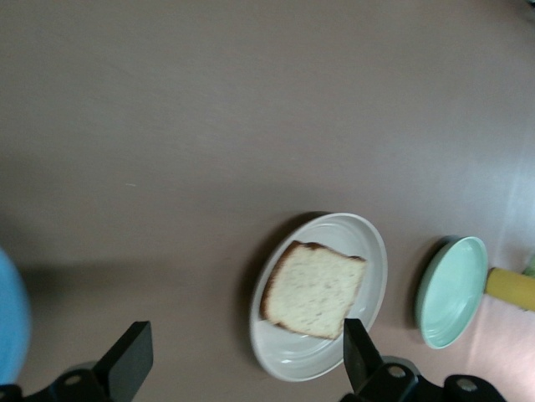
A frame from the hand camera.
[request] Which side of the fingers is the slice on, and how far over? A rough figure will do.
[reply] 6cm to the right.
[request] The blue plate at x=15, y=320 — how far ahead of the fingertips along the approach axis? A rough figure will do.
[reply] 4cm.
[request] How far away along the pointing direction is the slice from the gripper fingertips? A rough figure will do.
[reply] 19cm.
